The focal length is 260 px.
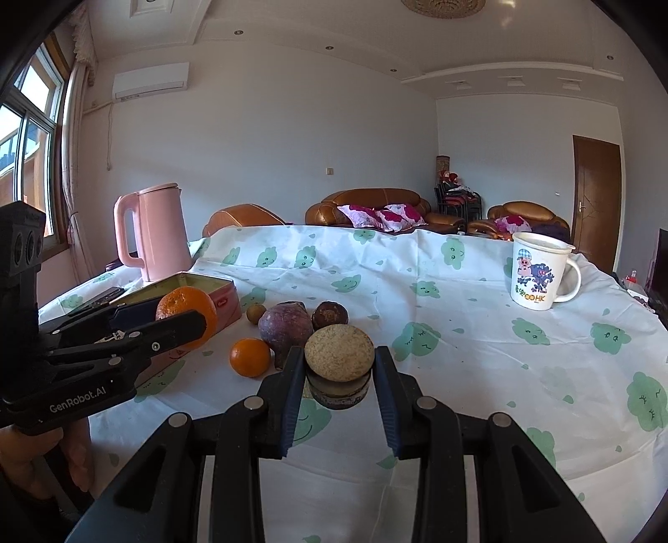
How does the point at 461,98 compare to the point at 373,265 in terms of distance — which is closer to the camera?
the point at 373,265

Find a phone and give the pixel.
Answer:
(98, 298)

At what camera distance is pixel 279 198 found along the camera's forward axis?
2.67 meters

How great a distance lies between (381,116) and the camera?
3153mm

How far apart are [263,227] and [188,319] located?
1.632 feet

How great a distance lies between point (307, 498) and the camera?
0.11 meters

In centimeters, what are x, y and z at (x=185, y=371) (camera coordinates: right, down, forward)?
(-15.0, 8.3, 21.2)

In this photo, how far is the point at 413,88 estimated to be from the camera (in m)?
3.33

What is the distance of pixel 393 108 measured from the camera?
10.566ft

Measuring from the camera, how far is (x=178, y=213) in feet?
1.64

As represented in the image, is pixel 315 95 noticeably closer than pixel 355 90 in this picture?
Yes

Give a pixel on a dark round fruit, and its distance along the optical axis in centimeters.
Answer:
(329, 314), 26.8 centimeters

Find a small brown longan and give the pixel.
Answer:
[256,313]

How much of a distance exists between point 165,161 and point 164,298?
8.405 ft

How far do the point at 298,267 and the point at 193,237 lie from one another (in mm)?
2248

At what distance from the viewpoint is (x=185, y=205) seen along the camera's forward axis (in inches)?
81.78

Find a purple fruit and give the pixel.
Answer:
(286, 328)

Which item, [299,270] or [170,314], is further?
[299,270]

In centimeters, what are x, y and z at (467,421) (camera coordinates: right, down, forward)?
(4.4, 4.5, 7.0)

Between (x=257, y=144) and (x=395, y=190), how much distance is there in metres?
2.00

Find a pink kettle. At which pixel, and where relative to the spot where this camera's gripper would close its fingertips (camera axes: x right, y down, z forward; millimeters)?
(158, 232), offset (-401, -160, 333)

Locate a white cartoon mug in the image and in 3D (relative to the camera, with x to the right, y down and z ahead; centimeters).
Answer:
(539,271), at (27.3, -2.2, 26.6)

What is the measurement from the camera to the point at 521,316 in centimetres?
27.7
